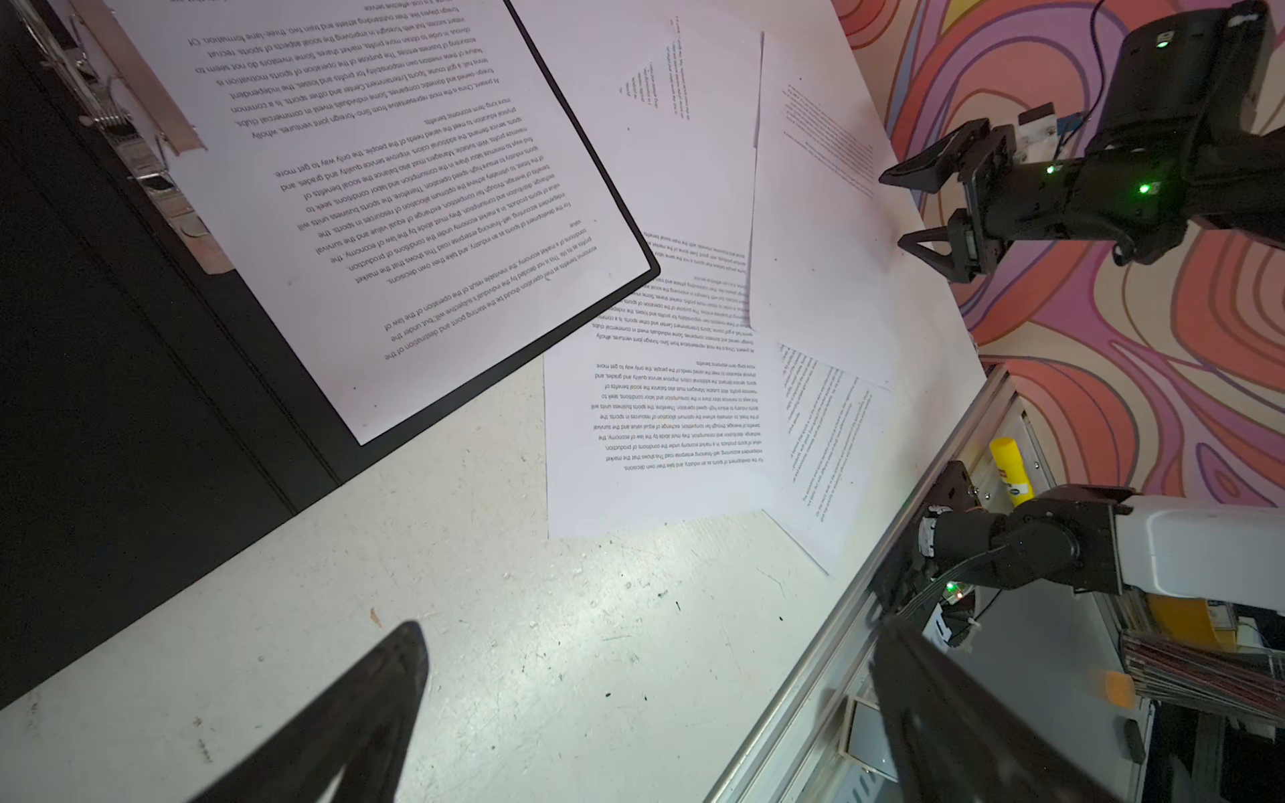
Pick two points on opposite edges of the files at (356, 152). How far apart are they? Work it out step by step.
Physical span: about 21.7 cm
Edge pixels: (215, 235), (532, 49)
Span in the image = sqrt((532 - 215)^2 + (235 - 49)^2) = 368 px
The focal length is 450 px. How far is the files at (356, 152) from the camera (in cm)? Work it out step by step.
Distance = focal length * physical span / span in the image = 450 * 21.7 / 368 = 26.5 cm
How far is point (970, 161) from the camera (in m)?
0.382
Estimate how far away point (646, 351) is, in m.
0.316
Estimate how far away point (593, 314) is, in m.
0.299
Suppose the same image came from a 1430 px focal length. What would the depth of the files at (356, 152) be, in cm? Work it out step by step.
Distance = focal length * physical span / span in the image = 1430 * 21.7 / 368 = 84.3 cm
